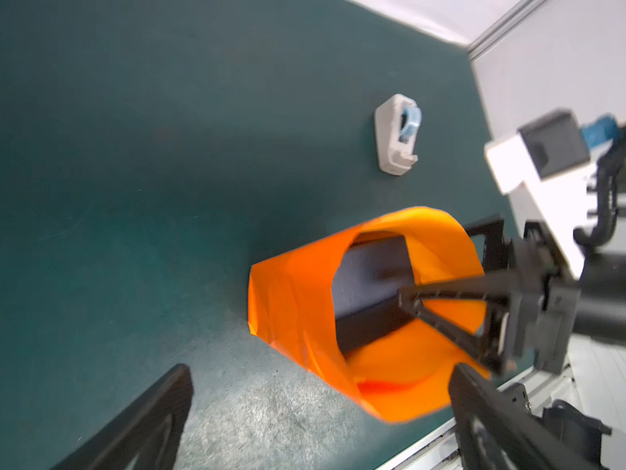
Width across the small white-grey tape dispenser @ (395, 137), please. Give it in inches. 2.7 inches.
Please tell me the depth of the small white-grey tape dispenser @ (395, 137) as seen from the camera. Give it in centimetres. 43.7 centimetres.
